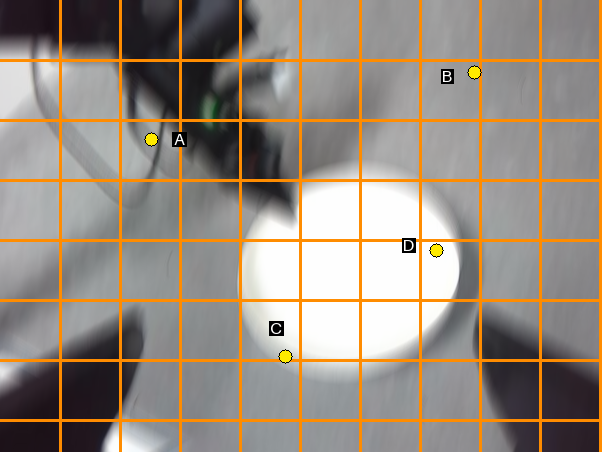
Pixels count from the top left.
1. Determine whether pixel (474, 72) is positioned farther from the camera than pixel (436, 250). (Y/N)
Y
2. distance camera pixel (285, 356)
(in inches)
Estimated at 15.7 inches.
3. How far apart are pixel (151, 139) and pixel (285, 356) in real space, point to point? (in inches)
~16.0 inches
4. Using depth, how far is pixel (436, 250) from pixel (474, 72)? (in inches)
That's roughly 10.9 inches.
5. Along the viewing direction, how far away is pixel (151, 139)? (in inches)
Pixel (151, 139) sits about 25.9 inches away.
